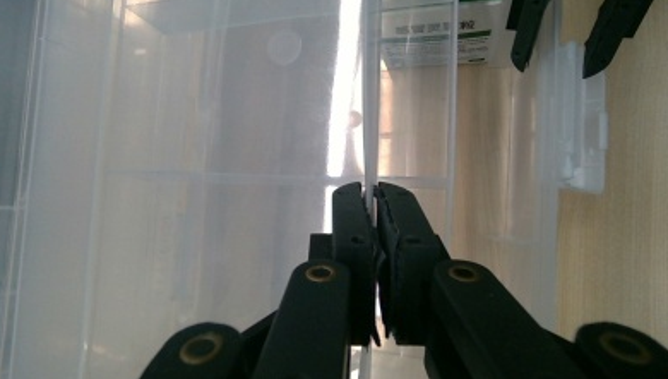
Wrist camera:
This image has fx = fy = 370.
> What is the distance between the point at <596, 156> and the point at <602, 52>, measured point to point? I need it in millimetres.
52
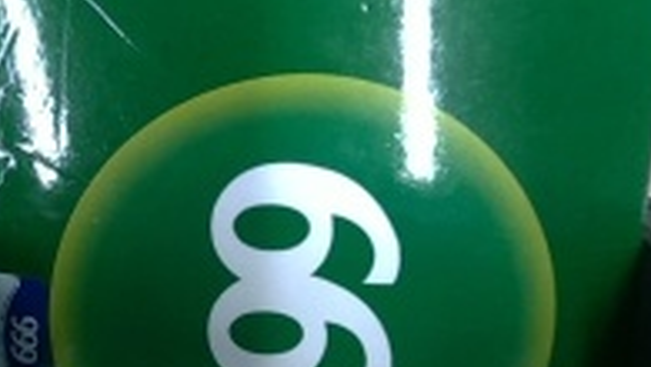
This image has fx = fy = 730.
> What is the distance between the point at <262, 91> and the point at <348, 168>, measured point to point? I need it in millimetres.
12
